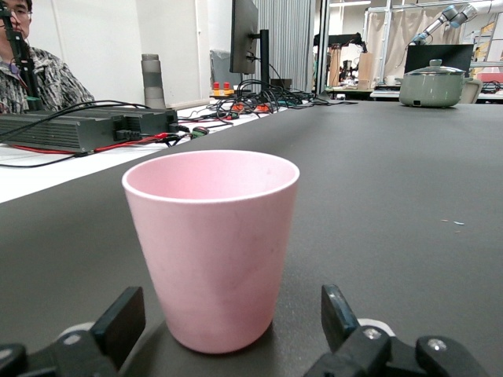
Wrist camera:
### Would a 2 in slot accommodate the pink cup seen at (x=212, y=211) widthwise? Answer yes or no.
No.

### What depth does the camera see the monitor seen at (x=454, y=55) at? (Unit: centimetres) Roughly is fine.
270 cm.

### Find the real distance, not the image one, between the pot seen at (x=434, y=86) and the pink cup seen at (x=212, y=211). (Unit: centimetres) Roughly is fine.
144 cm.

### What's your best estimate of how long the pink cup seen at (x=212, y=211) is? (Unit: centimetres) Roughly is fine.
10 cm.

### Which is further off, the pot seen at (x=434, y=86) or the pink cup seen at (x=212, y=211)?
The pot.

